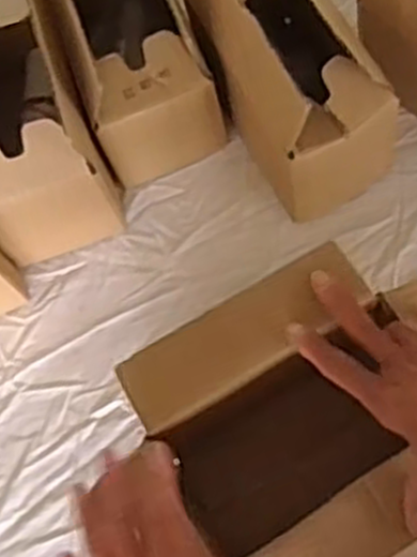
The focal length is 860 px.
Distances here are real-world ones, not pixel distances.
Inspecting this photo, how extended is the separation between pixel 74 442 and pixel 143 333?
9.8 cm

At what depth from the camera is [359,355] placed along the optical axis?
52.7 cm

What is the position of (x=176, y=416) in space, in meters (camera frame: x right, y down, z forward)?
(-0.019, 0.086, 0.557)

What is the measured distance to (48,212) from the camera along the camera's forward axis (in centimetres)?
64.1

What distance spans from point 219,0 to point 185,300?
23.7 centimetres

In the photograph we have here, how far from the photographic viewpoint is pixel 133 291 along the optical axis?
71.5cm

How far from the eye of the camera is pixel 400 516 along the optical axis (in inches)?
20.45

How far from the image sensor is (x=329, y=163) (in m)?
0.619

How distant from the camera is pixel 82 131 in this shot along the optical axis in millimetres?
628

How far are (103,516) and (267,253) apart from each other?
0.276 metres

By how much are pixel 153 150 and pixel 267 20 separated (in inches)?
7.77

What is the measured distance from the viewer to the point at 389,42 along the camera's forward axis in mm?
652

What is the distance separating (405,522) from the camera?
1.704 ft

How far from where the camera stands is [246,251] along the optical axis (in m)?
0.714

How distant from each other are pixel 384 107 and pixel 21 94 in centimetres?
32.3

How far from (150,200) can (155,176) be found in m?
0.034

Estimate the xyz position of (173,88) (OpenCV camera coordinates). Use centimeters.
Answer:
(-2.6, -14.3, 63.6)

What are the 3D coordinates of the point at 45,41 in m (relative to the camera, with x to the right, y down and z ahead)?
(-0.117, -0.170, 0.608)
